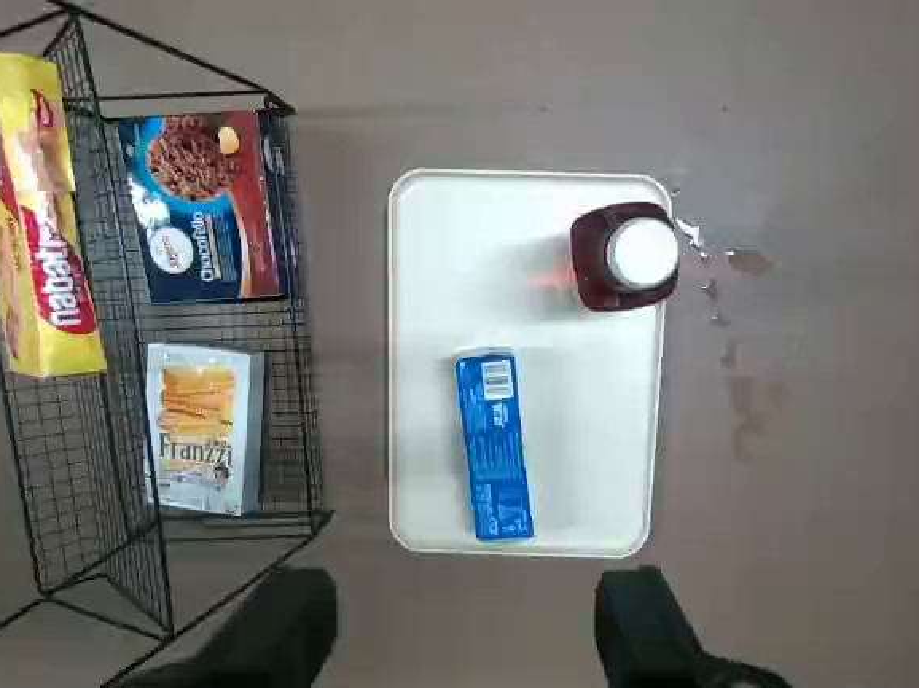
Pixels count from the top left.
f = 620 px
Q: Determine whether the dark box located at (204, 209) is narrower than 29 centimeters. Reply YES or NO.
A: YES
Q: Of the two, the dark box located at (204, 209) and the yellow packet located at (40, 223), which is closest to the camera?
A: the yellow packet
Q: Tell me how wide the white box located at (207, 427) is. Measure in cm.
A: 9.9 centimeters
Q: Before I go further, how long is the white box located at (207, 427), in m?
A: 0.158 meters
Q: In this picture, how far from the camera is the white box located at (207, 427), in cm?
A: 57.4 centimeters
